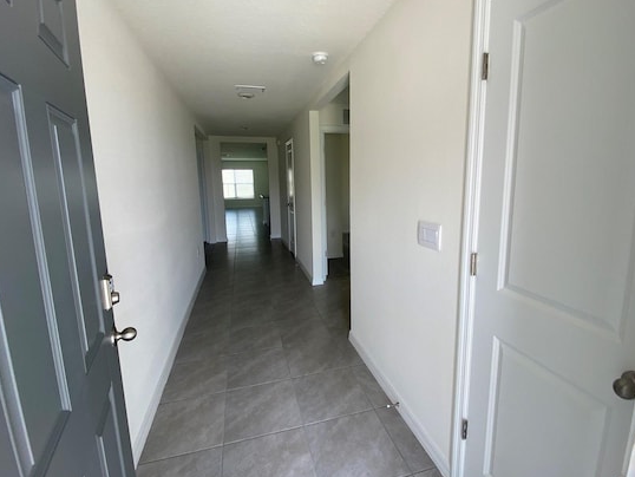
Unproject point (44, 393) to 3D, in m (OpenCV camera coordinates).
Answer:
(-0.49, 0.28, 0.61)

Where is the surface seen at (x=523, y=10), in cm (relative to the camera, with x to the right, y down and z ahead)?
(64, -71, 93)

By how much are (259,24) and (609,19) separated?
168 cm

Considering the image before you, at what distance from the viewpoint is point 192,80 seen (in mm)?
2894

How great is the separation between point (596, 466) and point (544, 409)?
0.55ft

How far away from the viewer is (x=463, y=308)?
51.6 inches

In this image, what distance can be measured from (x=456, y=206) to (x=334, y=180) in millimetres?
4066

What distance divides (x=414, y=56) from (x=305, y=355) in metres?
2.25

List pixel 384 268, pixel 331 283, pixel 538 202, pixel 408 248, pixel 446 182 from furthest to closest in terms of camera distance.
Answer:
pixel 331 283
pixel 384 268
pixel 408 248
pixel 446 182
pixel 538 202

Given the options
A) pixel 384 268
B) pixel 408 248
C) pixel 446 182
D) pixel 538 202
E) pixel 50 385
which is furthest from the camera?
pixel 384 268

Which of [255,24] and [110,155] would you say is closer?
[110,155]

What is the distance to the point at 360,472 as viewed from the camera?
1.60 meters

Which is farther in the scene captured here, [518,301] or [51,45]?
[518,301]

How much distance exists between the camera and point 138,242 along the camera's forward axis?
1895 millimetres

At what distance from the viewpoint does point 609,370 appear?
0.81 m

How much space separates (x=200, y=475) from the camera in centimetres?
162

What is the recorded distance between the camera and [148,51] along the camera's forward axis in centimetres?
221

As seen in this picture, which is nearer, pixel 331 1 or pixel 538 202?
pixel 538 202

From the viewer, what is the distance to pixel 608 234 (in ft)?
2.57

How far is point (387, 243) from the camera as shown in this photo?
198cm

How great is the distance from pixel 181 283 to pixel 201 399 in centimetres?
126

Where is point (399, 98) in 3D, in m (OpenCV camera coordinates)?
(0.45, -0.76, 1.66)

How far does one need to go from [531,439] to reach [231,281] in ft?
12.9
